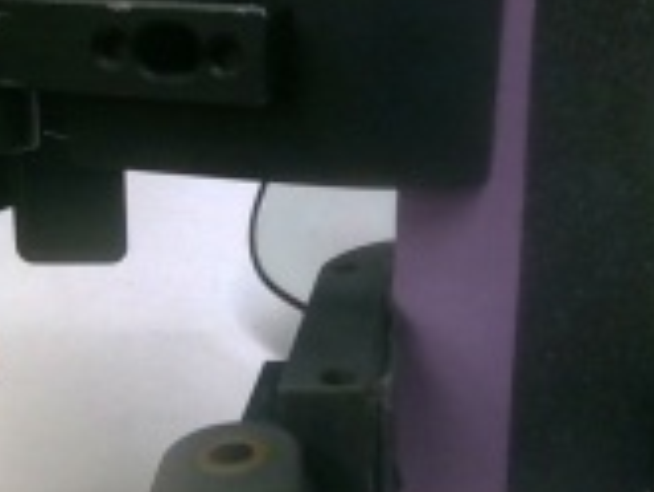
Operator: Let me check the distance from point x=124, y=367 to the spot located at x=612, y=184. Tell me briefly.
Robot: Close to 29 cm.
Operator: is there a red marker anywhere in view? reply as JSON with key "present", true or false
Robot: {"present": false}
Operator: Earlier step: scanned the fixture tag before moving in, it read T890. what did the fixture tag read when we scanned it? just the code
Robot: T890
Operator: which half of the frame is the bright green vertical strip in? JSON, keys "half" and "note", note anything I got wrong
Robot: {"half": "right", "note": "the vertical strip is purple, not green"}
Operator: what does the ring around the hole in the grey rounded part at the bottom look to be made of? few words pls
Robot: Brass-coloured metal
